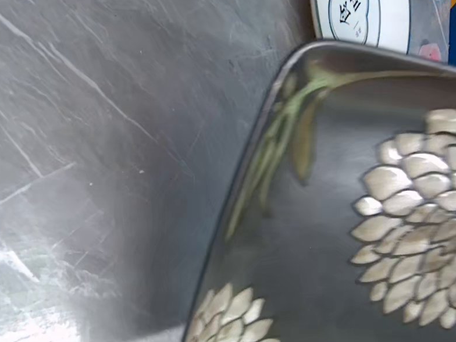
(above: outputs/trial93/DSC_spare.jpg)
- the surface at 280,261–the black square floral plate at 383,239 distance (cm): 5.2
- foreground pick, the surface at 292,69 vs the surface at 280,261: surface at 292,69
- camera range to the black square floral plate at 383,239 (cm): 20.2
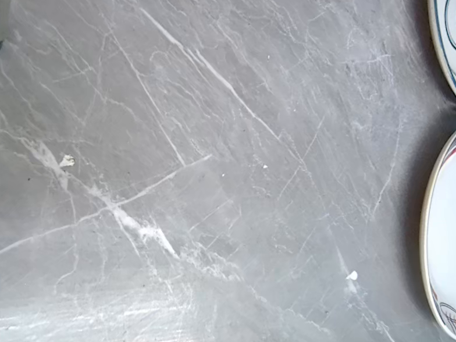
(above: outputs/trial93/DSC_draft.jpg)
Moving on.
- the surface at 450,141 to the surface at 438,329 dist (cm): 17.9
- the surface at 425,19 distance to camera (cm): 39.9
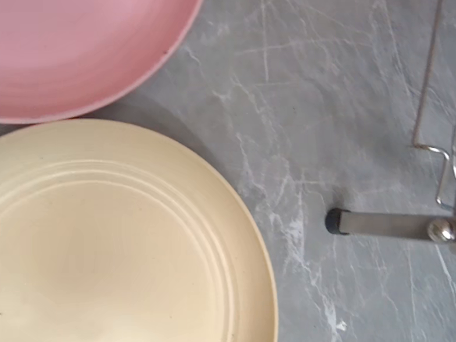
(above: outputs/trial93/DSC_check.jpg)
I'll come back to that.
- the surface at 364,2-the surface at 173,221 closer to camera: surface at 173,221
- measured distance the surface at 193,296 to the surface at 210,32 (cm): 14.6
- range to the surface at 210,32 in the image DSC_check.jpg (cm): 23.5
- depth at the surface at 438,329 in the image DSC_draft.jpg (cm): 42.4
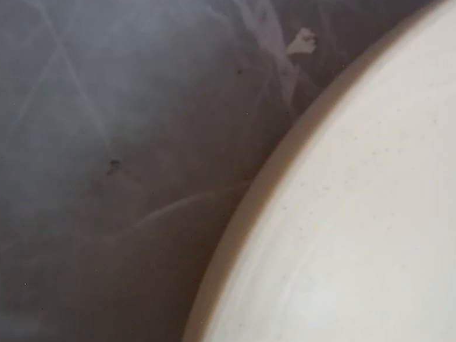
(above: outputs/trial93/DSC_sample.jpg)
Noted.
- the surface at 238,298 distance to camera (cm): 10.0
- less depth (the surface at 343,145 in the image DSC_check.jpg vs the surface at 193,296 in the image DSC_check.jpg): surface at 193,296 in the image DSC_check.jpg
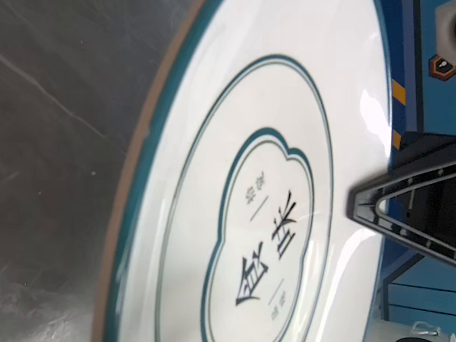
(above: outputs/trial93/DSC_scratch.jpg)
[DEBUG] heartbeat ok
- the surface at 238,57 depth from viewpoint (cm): 10.4
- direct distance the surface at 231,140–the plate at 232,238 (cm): 3.0
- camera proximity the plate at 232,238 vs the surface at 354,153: plate at 232,238
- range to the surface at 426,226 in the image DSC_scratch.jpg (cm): 24.0
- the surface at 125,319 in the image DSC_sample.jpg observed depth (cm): 9.8
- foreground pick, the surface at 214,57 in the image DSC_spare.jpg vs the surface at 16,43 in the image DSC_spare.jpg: surface at 16,43 in the image DSC_spare.jpg
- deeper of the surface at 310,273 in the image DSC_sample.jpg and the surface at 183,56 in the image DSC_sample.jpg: surface at 310,273 in the image DSC_sample.jpg
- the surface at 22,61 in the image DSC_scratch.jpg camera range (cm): 18.6
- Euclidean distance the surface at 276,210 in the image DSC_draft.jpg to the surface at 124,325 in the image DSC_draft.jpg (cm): 12.8
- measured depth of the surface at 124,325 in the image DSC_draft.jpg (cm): 21.4
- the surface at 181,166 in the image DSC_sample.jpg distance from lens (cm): 9.4
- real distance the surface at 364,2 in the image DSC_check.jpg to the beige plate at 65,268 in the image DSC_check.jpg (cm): 24.7
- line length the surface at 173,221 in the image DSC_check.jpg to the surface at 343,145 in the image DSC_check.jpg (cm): 12.4
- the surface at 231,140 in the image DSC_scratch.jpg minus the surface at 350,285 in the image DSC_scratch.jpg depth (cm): -11.1
